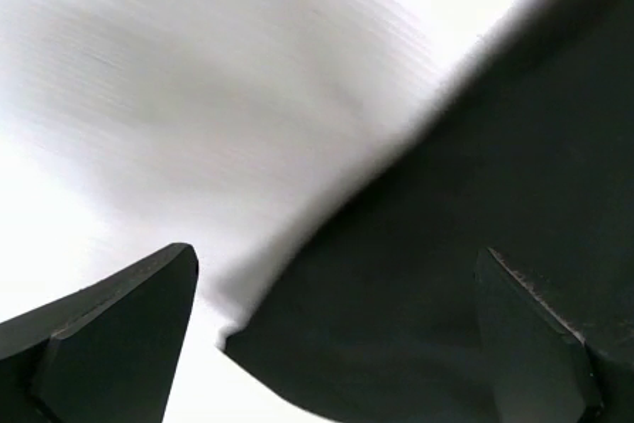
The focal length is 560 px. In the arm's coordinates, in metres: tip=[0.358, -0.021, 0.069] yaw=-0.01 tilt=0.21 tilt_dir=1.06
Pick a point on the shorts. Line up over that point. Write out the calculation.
Shorts: at (399, 304)
Spot straight below the gripper: (320, 134)
Error right in the picture ≈ 0.033 m
Error up in the picture ≈ -0.094 m
Picture right, in the arm's axes = (cos(yaw), sin(yaw)) = (cos(-0.01), sin(-0.01)) = (1.000, -0.010)
Picture up, in the arm's axes = (-sin(yaw), cos(yaw)) = (0.010, 1.000)
Move = error right × picture right + error up × picture up = 0.033 × (1.000, -0.010) + (-0.094) × (0.010, 1.000) = (0.032, -0.094) m
Goal = tip + move = (0.358, -0.021) + (0.032, -0.094) = (0.390, -0.115) m
Distance to move = √(0.032² + (-0.094)²) = 0.099 m
Lined up before moving (within 0.02 m)? 0.099 ≥ 0.02, so no
